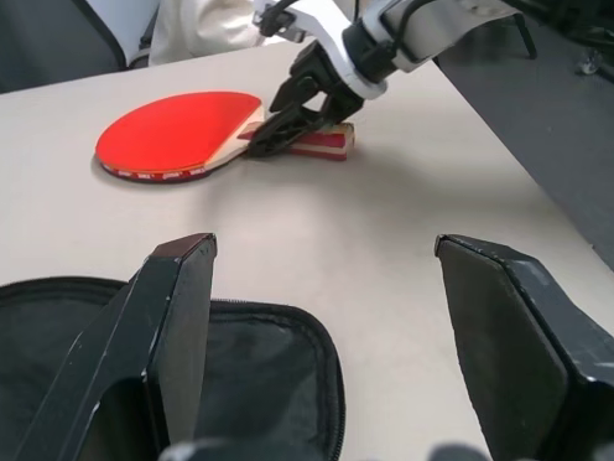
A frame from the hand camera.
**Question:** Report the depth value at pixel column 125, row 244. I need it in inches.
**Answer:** 13.5 in.

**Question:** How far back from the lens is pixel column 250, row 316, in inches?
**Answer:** 10.7 in.

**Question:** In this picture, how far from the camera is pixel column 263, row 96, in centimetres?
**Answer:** 49.7 cm.

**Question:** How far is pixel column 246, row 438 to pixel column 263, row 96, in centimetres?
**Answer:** 36.0 cm.

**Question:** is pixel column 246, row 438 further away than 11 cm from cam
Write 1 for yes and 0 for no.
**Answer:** 1

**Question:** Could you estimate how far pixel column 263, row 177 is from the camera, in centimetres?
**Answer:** 38.5 cm.

